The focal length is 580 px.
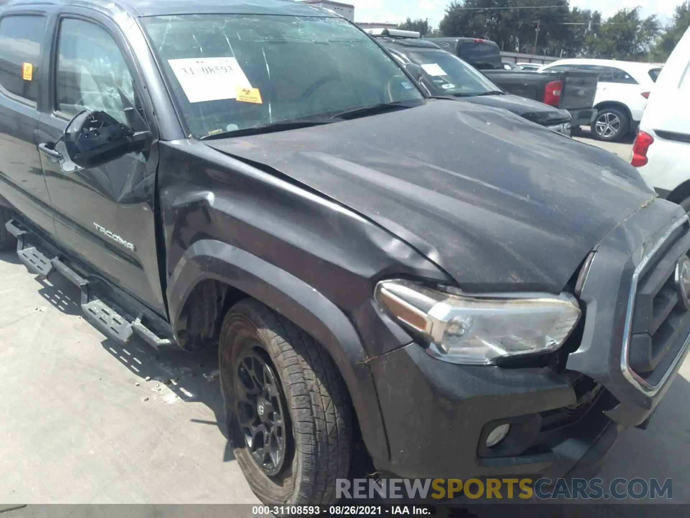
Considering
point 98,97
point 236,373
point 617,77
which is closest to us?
point 236,373

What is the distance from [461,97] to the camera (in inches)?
274

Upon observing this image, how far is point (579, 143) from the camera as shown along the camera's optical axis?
9.34 ft

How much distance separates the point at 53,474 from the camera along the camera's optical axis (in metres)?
2.61

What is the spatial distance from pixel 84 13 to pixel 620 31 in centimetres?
6703

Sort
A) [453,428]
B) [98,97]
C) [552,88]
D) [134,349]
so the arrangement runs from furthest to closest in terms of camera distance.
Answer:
1. [552,88]
2. [134,349]
3. [98,97]
4. [453,428]

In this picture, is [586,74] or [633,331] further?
[586,74]

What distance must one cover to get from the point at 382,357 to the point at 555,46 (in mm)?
64732

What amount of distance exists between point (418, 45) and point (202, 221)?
6723 millimetres

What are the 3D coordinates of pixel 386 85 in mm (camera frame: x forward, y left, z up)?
(3193, -231, 955)

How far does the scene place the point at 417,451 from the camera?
1.69 meters

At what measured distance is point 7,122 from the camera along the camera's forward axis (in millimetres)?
3633

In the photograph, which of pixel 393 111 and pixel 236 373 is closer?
pixel 236 373

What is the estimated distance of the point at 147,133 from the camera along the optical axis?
95.3 inches

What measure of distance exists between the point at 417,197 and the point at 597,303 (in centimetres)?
64

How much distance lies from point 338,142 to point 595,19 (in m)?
70.2

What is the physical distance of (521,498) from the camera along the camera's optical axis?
2.45 metres

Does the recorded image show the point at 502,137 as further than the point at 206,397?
No

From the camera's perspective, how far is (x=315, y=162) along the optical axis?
6.88 feet

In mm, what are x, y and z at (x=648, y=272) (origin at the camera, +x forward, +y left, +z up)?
(1969, -1033, -45)

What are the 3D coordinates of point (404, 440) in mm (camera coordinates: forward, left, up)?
(1693, -175, -530)

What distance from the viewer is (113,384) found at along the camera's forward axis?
10.6 feet

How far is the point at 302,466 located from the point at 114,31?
6.81ft
